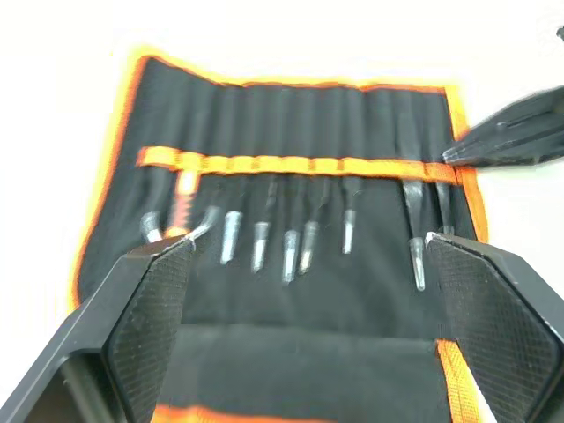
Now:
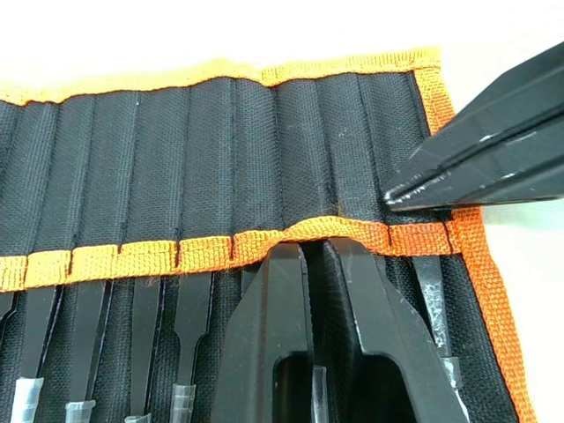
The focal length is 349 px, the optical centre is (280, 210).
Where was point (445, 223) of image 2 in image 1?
[455, 171]
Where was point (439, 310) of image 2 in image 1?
[446, 210]
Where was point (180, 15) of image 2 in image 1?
[321, 48]
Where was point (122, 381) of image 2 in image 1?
[284, 220]
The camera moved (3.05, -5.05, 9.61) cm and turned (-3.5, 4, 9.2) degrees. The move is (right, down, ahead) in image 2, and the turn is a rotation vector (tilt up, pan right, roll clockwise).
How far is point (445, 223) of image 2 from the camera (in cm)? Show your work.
Same point in image 1: (455, 171)
Lens distortion: small
Corrected for the turn = (455, 171) rotated by (3.5, -4, -9.2) degrees = (417, 126)
Disparity in y = 126 - 223 = -97 px
Pixels from centre = 126 - 210 = -84 px
Depth = (focal length * move down - pixels from centre * move ahead) / disparity = (349 * (-5.05) - (-84) * 9.61) / (-97) = (-1762.45 - (-807.24)) / (-97) = -955.21 / (-97) = 9.8 cm
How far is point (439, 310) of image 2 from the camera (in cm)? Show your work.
Same point in image 1: (446, 210)
Lens distortion: small
Corrected for the turn = (446, 210) rotated by (3.5, -4, -9.2) degrees = (414, 165)
Disparity in y = 165 - 310 = -145 px
Pixels from centre = 165 - 210 = -45 px
Depth = (focal length * move down - pixels from centre * move ahead) / disparity = (349 * (-5.05) - (-45) * 9.61) / (-145) = (-1762.45 - (-432.45)) / (-145) = -1330 / (-145) = 9.2 cm
